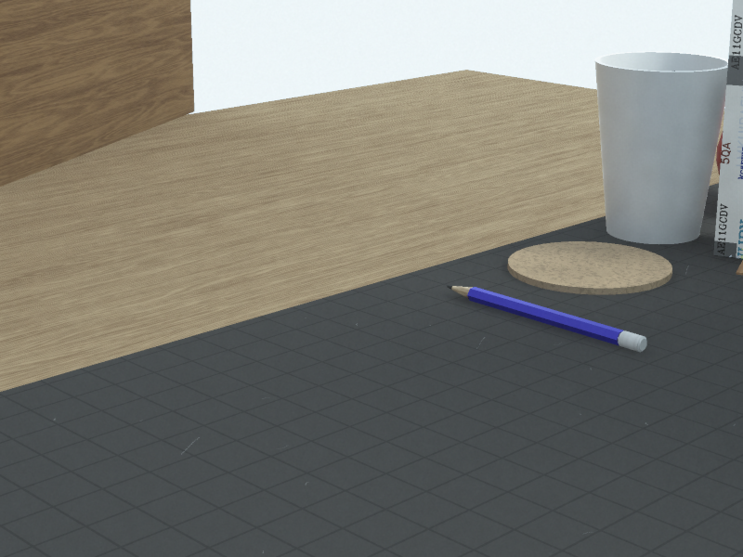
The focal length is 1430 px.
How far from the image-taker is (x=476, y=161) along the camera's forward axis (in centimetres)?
522.2

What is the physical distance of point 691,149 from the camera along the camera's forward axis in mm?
890

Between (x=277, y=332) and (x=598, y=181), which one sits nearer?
(x=277, y=332)

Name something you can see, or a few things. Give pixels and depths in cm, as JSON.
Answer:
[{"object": "coaster", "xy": [590, 267], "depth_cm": 85.0}, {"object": "pencil", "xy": [553, 317], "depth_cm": 75.6}]

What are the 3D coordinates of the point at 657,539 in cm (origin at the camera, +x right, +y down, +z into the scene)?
(10.6, 9.7, 53.0)

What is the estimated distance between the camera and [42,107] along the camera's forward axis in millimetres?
5039

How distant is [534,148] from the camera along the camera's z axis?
17.846ft

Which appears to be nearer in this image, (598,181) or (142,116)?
(598,181)

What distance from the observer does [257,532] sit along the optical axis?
535mm

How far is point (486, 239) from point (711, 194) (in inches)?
125.00

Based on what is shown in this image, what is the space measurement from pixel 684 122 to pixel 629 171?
47 mm

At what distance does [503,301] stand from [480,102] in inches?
223.50

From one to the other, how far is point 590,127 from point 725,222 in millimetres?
5046

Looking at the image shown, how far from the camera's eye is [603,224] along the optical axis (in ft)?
3.152

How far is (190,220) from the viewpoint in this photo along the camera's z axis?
174.15 inches

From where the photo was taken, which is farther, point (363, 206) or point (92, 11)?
point (92, 11)

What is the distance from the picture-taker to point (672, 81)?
0.870 meters

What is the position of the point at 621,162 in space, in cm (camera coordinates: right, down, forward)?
(15.9, -7.3, 90.4)
